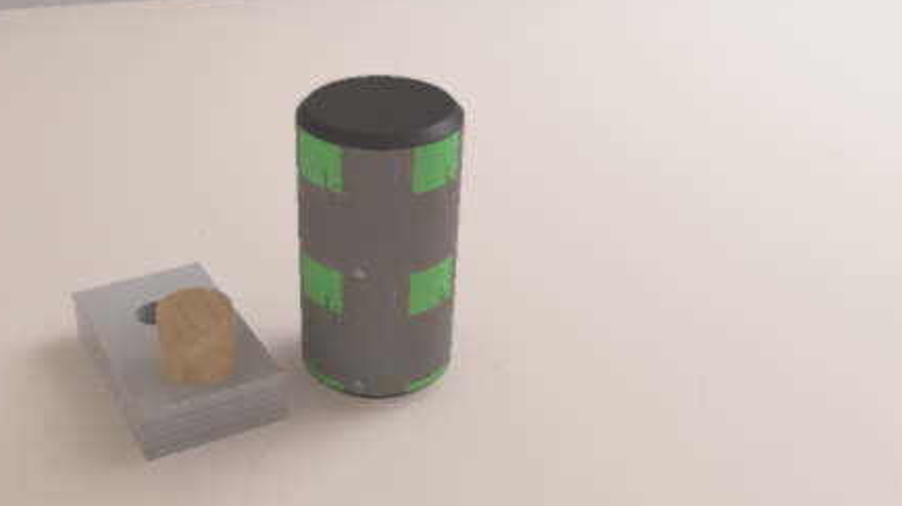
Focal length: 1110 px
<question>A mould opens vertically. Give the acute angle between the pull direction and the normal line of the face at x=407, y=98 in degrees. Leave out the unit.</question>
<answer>0</answer>
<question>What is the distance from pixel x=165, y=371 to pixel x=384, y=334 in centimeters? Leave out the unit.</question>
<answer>8.9</answer>
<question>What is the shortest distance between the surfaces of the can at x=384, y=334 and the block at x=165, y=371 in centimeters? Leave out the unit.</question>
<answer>2.0</answer>
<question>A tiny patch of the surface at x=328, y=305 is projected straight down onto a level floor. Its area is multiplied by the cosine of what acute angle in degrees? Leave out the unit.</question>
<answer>90</answer>
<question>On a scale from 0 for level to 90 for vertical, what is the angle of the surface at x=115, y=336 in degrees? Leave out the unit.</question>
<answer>0</answer>
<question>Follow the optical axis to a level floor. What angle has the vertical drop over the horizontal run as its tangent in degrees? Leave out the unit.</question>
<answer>30</answer>
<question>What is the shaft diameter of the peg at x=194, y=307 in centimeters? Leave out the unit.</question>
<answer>3.0</answer>
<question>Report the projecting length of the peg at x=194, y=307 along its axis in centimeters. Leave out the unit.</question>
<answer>2.7</answer>
